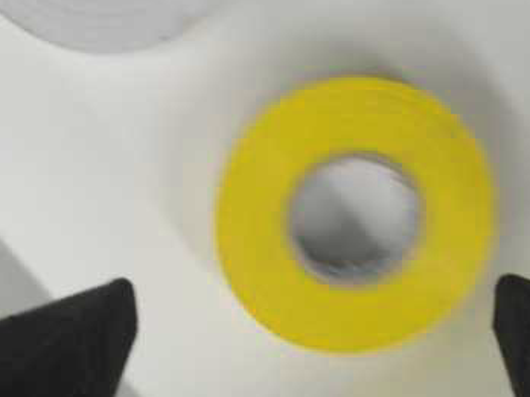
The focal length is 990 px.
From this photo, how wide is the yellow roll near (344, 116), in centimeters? I'd say 7.3 cm.
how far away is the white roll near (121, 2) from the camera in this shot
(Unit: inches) The camera is 9.5 in from the white roll near (121, 2).
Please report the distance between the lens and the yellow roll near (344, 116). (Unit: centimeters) The depth is 25.3 cm.
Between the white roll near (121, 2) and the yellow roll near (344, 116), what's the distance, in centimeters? Roughly 6.2 cm.
